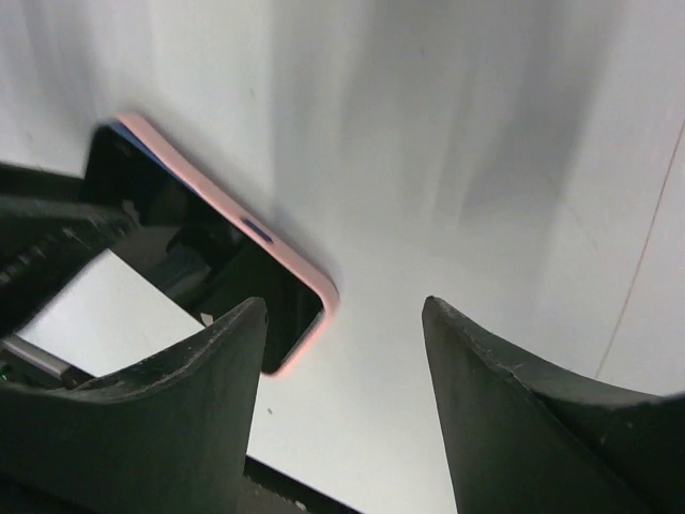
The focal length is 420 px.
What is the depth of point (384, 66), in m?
0.151
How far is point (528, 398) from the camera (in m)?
0.064
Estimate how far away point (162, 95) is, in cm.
20.4
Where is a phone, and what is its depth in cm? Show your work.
Location: (200, 248)
Edge pixels: (90, 152), (310, 342)
Size in pixels = sqrt((310 - 90)^2 + (342 - 152)^2) = 291 px
Physical size ≈ 15.3 cm
Depth = focal length * physical size / size in pixels = 420 * 15.3 / 291 = 22.1 cm
